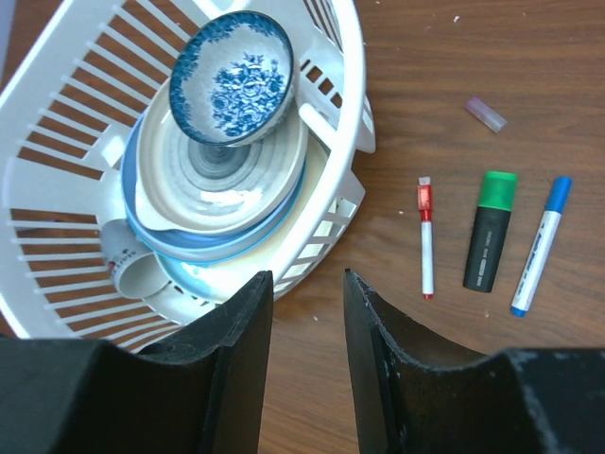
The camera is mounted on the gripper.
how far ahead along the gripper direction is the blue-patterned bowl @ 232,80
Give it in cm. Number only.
25.9
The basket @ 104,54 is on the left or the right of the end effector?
left
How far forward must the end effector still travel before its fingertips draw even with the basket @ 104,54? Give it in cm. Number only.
30.0
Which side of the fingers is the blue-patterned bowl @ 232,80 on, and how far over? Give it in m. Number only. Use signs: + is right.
-0.074
